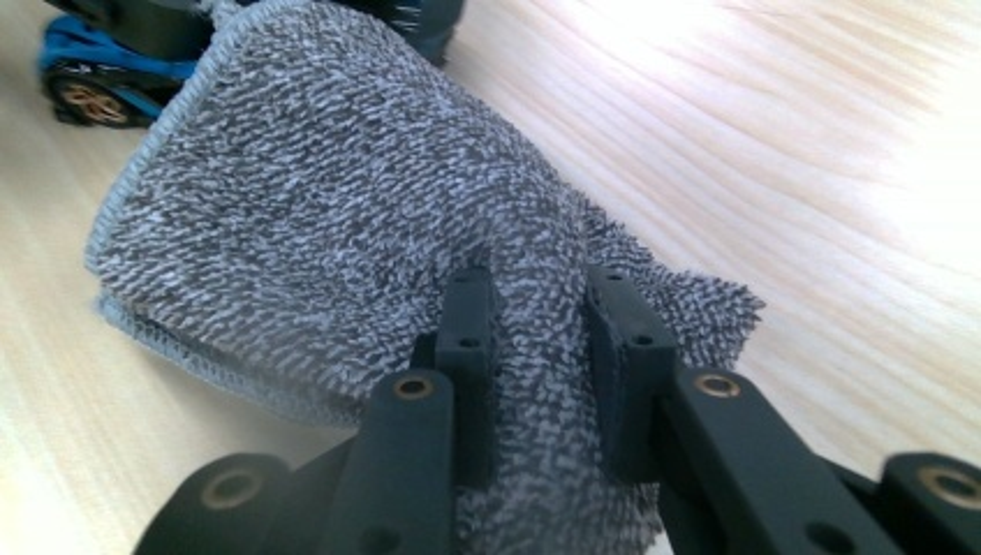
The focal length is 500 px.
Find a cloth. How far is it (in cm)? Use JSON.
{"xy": [322, 209], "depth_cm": 9.0}
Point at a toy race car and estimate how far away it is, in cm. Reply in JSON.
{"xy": [89, 98], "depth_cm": 16.4}
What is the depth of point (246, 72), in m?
0.089
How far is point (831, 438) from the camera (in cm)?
12.1
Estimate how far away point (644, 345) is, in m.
0.071
